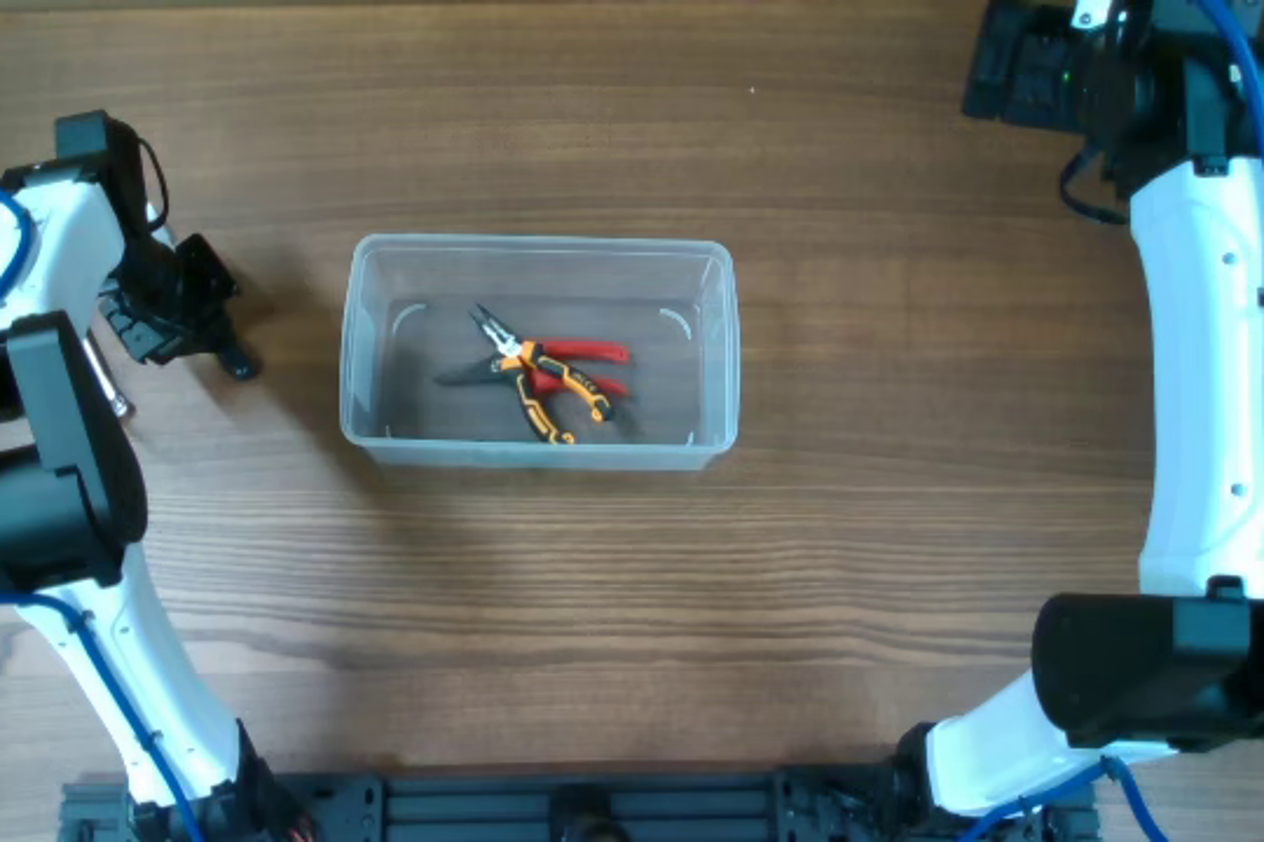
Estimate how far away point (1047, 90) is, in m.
0.616
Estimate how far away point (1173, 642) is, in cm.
40.5
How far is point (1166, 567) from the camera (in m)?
0.436
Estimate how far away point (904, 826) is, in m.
0.739
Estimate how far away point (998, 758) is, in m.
0.602
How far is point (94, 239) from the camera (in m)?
0.652
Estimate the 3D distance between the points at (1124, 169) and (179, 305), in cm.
64.8
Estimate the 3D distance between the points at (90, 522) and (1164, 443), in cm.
49.8
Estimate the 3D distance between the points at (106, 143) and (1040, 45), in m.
0.619
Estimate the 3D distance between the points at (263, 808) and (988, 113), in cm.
63.6
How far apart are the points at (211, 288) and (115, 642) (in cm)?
35.5
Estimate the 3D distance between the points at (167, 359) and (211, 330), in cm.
4.2
